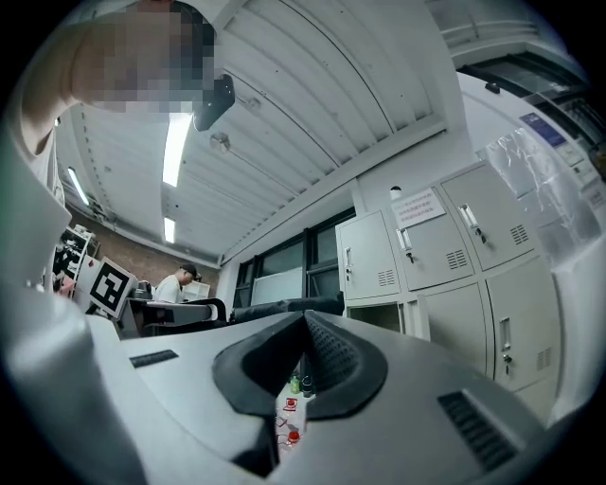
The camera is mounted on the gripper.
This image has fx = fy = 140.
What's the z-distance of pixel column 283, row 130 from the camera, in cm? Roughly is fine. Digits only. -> 126
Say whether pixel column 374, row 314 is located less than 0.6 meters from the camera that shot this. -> nope
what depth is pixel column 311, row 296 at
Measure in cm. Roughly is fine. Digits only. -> 177
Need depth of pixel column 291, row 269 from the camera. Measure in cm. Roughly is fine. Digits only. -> 242
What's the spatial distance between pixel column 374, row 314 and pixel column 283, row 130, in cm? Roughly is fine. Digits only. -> 183
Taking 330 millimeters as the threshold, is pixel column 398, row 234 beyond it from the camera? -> yep
